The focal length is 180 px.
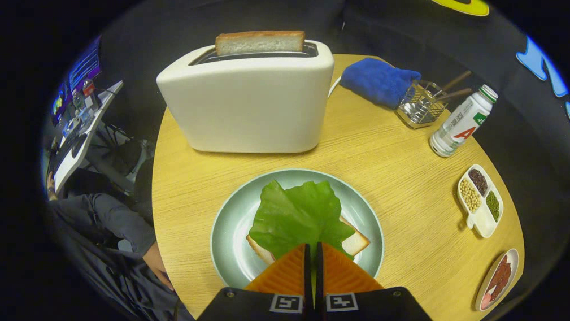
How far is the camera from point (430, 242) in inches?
7.74

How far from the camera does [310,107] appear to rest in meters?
0.207

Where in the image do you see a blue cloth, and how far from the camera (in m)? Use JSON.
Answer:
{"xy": [376, 80], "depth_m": 0.361}

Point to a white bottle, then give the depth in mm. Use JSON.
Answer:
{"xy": [464, 121], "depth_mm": 215}

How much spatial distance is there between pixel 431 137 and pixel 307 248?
1.272ft

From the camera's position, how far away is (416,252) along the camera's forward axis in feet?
0.623

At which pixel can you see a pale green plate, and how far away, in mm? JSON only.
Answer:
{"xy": [226, 234], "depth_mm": 206}

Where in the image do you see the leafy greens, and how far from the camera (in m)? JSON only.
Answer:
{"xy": [297, 217], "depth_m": 0.157}

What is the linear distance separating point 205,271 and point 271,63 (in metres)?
0.280

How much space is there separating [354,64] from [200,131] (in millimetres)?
414

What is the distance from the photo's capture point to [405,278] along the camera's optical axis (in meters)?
0.167

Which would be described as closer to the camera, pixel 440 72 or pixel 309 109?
pixel 309 109

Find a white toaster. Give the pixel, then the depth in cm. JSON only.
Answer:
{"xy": [249, 104], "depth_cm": 20.0}

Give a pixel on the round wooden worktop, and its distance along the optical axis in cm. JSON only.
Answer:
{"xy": [396, 155], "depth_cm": 30.0}

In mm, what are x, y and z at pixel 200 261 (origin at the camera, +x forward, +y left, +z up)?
(189, 116, -145)

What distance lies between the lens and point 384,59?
0.641 metres

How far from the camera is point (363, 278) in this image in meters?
0.077

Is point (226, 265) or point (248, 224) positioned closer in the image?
point (226, 265)

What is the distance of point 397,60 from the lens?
1.885 ft

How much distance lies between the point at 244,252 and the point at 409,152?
1.146ft

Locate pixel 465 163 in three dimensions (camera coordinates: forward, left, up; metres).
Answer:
(0.295, -0.438, 0.003)

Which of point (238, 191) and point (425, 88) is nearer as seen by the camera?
point (238, 191)

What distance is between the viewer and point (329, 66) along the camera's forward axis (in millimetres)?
160
